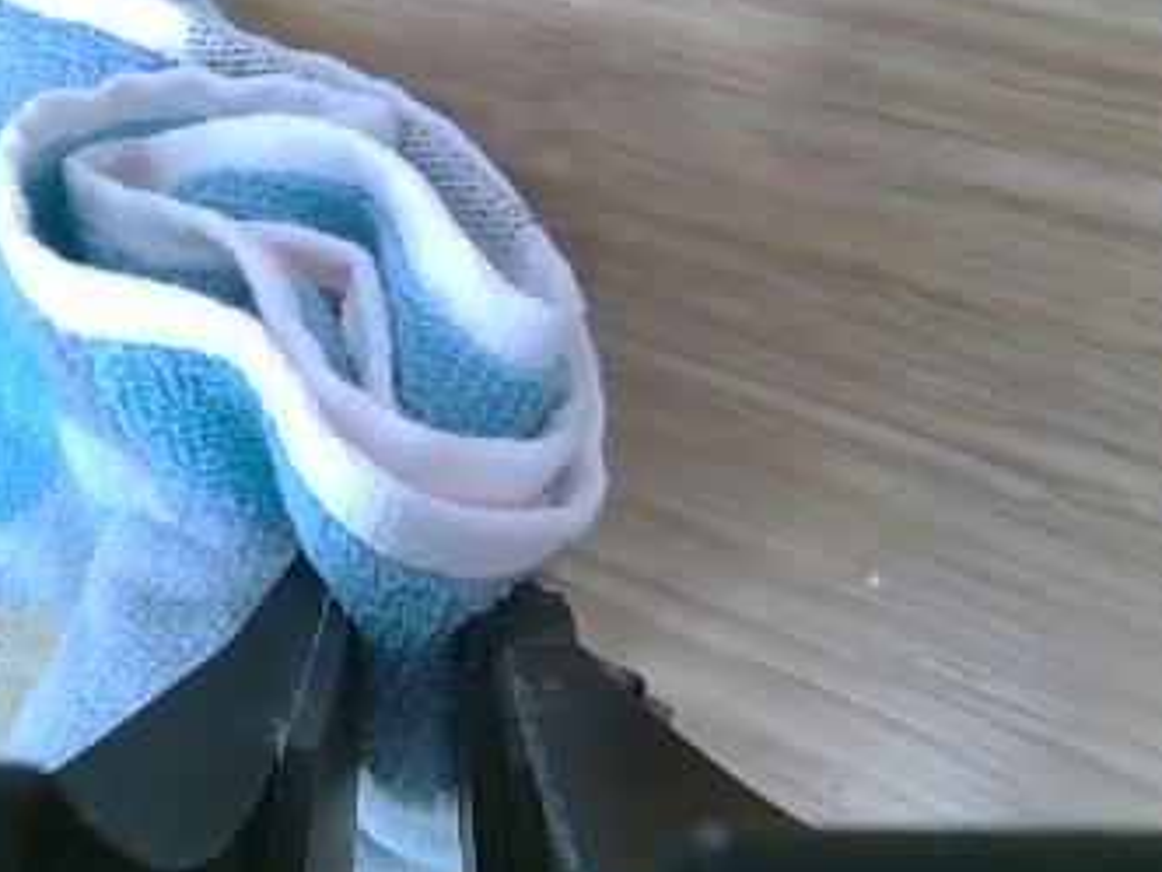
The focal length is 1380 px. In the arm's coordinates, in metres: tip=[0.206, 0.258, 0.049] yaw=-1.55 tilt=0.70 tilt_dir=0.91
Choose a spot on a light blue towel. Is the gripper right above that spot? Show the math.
Light blue towel: pixel (208, 313)
Spot straight below the gripper: (572, 441)
Offset right in the picture ≈ -0.007 m
Offset up in the picture ≈ 0.036 m
Picture right, in the arm's axes = (cos(yaw), sin(yaw)) = (cos(-1.55), sin(-1.55)) = (0.021, -1.000)
Picture up, in the arm's axes = (-sin(yaw), cos(yaw)) = (1.000, 0.021)
Move = offset right * picture right + offset up * picture up = -0.007 * (0.021, -1.000) + 0.036 * (1.000, 0.021) = (0.036, 0.008) m
New position = tip + move = (0.206, 0.258) + (0.036, 0.008) = (0.242, 0.266) m
Length of the move = sqrt(0.036^2 + 0.008^2) = 0.037 m
Lined up (within 0.02 m)? 0.037 >= 0.02, so no
